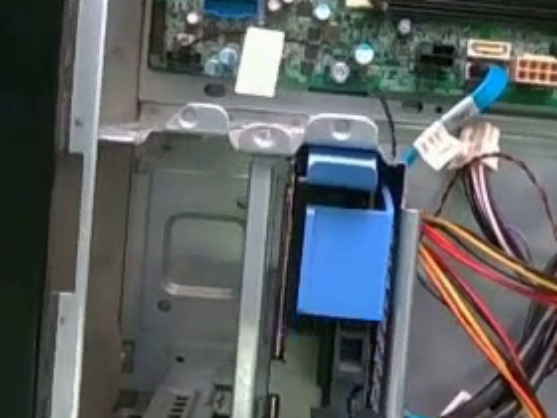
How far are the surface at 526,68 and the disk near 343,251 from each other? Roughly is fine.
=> approx. 160 millimeters
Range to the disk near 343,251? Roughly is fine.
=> approx. 189 millimeters
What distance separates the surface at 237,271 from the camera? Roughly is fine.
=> approx. 350 millimeters
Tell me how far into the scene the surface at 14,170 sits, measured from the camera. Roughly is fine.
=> approx. 173 millimeters
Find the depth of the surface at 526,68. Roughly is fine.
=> approx. 308 millimeters
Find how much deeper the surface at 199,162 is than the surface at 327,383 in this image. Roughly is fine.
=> approx. 145 millimeters
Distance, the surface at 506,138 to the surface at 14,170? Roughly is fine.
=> approx. 224 millimeters
